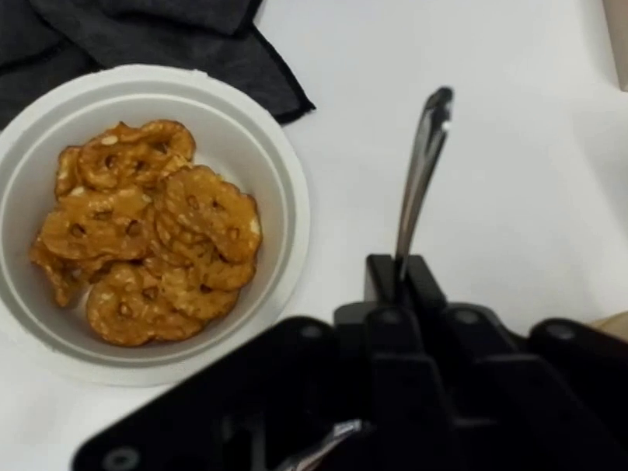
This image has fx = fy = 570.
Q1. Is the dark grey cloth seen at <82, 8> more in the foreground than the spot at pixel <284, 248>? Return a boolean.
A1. false

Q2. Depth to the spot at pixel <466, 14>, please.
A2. 38.9 centimetres, roughly.

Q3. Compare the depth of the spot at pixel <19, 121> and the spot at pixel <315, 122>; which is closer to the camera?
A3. Looks like the spot at pixel <19, 121>.

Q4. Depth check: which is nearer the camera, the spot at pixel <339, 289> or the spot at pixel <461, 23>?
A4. Pretty sure it's the spot at pixel <339, 289>.

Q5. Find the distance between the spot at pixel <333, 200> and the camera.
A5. The depth is 33.7 centimetres.

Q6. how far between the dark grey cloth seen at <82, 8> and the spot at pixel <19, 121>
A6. Around 9.8 centimetres, point to point.

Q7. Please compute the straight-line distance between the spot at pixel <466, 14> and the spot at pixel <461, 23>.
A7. approx 0.9 centimetres

